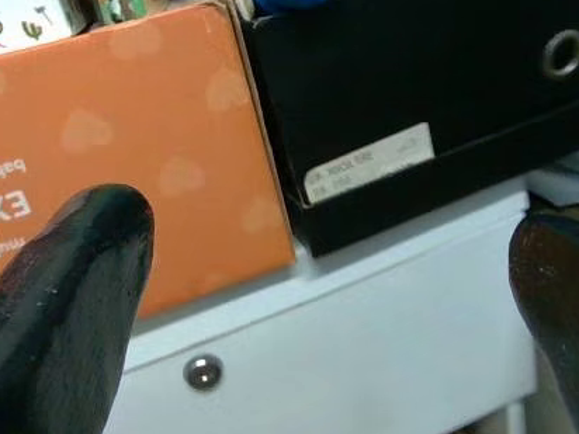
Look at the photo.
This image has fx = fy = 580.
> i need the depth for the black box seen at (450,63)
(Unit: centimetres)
Close to 27.6 centimetres.
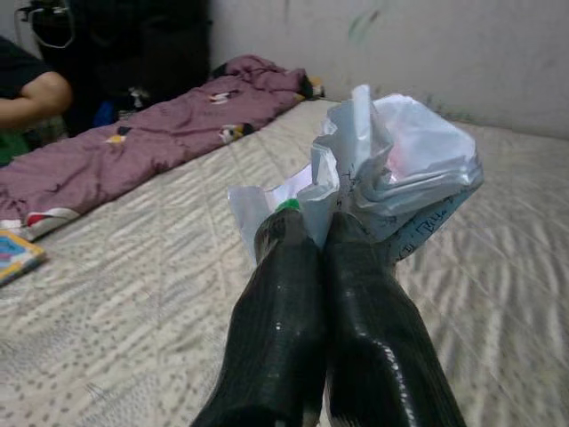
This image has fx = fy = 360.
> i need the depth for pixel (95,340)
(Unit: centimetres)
Close to 46.7 centimetres.
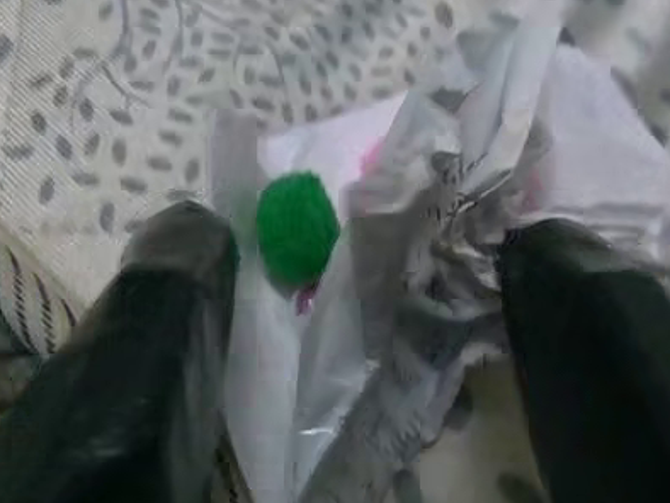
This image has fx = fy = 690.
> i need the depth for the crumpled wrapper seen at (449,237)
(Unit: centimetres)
Close to 10.7 centimetres.
